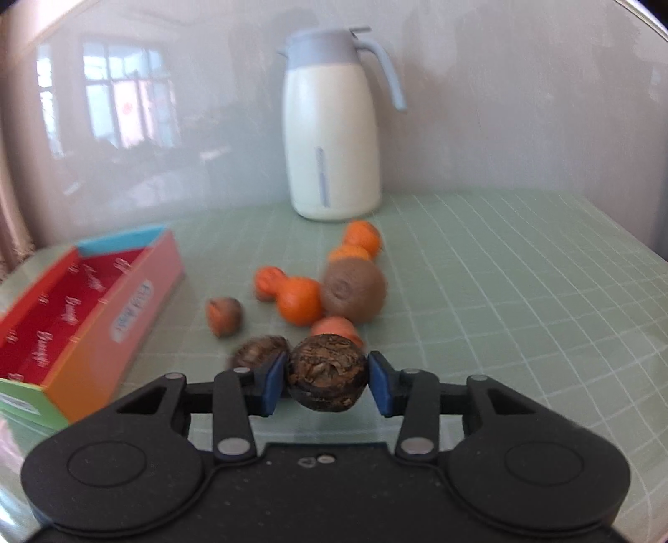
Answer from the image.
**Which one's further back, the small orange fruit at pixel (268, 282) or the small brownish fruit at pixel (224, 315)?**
small orange fruit

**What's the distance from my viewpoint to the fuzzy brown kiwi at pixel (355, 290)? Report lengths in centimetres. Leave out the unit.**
20

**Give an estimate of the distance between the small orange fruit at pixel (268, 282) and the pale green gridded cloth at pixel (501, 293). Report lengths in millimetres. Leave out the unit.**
210

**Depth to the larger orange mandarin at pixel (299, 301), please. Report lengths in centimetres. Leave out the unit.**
23

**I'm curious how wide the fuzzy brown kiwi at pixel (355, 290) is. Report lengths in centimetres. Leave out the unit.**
5

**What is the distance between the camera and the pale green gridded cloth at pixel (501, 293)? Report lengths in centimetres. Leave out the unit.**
25

